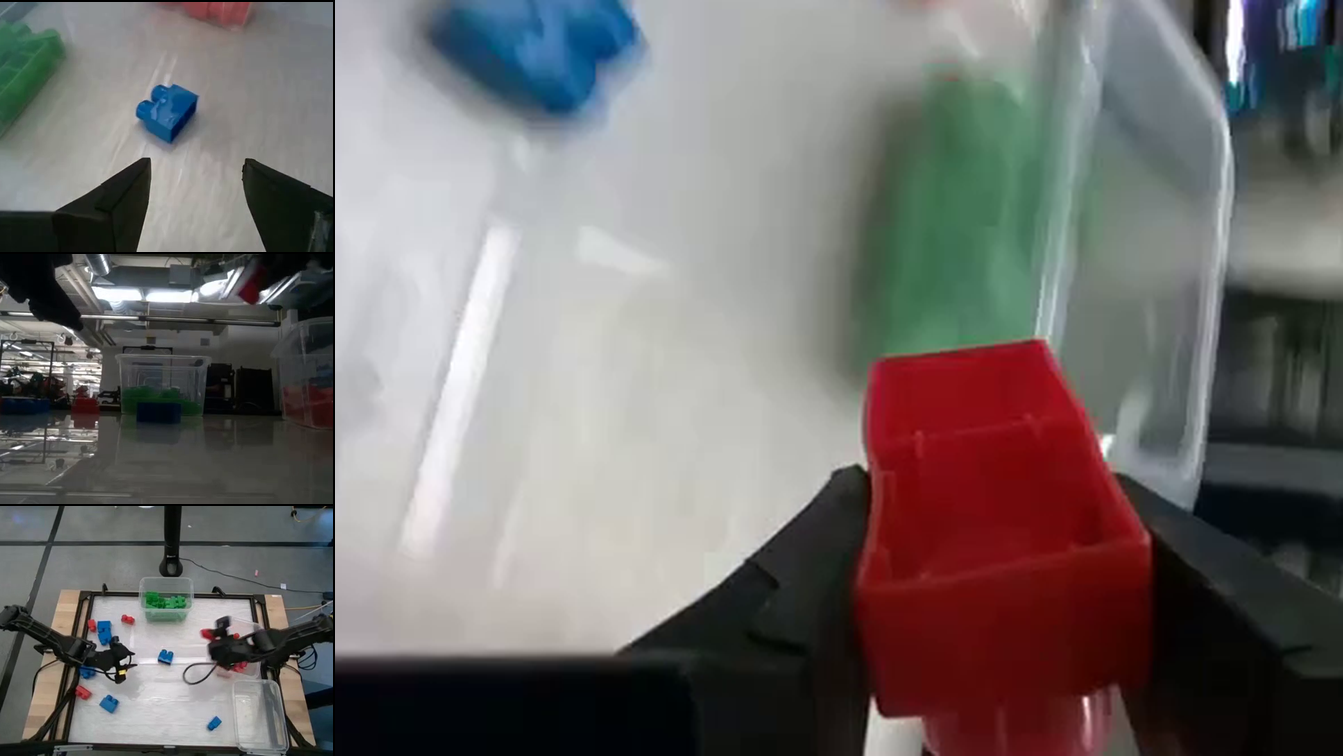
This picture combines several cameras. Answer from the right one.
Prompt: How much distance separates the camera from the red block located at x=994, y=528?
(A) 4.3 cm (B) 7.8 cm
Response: (B)

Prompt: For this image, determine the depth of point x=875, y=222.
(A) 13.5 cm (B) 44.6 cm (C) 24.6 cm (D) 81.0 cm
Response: (B)

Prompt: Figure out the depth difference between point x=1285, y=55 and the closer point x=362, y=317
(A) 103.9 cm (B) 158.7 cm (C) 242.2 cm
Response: (C)

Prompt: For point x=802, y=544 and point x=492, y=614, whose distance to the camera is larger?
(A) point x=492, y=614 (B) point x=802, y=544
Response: (A)

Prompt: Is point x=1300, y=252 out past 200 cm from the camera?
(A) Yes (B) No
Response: (A)

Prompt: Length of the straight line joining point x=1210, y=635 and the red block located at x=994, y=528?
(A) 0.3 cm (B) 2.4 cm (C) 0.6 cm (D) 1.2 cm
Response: (B)

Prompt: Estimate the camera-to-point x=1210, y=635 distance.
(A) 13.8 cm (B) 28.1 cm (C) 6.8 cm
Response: (C)

